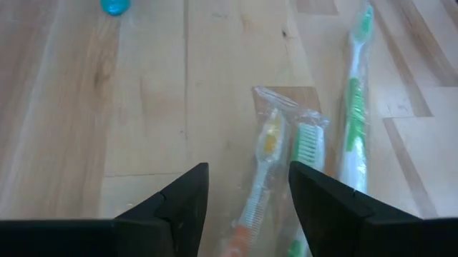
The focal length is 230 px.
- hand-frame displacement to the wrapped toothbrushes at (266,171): right 0.4 inches, then down 0.5 inches, then forward 0.8 inches
